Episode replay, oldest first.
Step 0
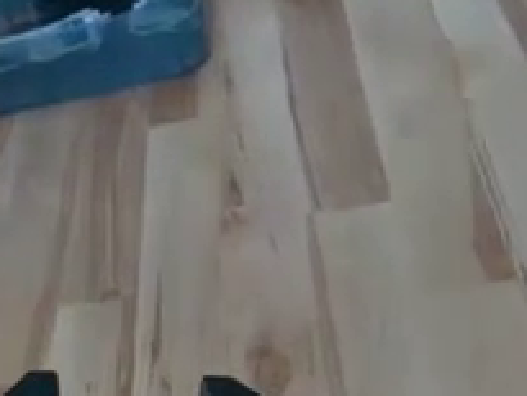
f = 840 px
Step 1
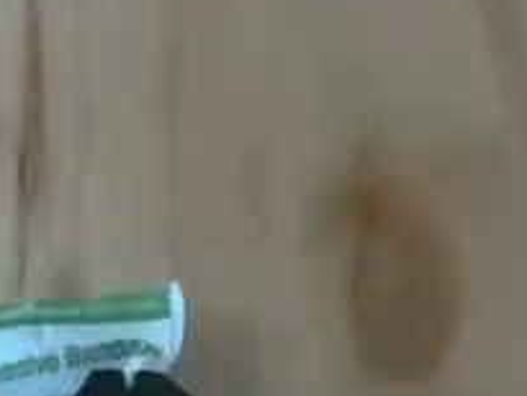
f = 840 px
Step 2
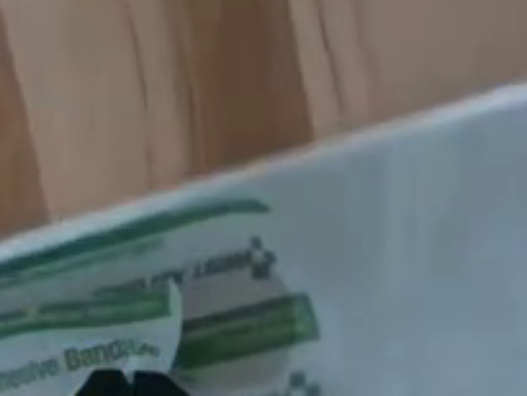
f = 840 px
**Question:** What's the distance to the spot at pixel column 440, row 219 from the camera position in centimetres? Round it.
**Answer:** 14

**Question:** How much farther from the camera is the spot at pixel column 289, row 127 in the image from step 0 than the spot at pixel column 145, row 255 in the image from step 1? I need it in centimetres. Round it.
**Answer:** 40

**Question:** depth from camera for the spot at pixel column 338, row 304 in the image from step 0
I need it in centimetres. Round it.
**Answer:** 41

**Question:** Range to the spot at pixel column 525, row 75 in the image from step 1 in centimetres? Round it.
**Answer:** 15

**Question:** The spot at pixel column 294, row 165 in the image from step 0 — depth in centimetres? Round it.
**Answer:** 49

